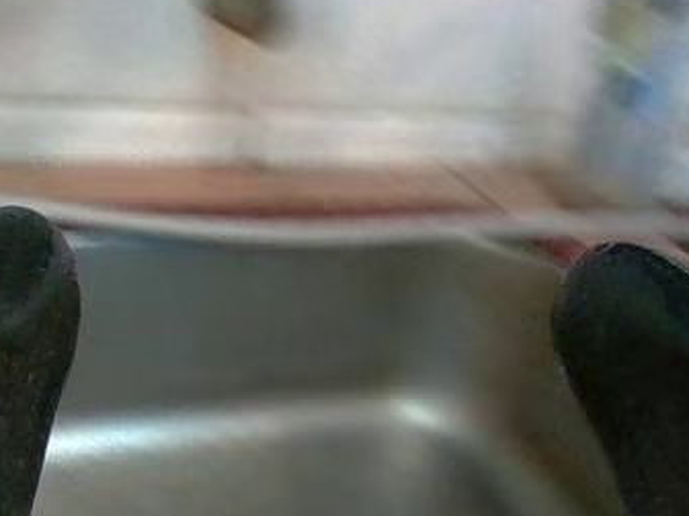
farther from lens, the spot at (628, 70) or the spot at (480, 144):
the spot at (480, 144)
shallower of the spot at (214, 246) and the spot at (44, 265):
the spot at (44, 265)
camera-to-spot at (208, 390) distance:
515 millimetres
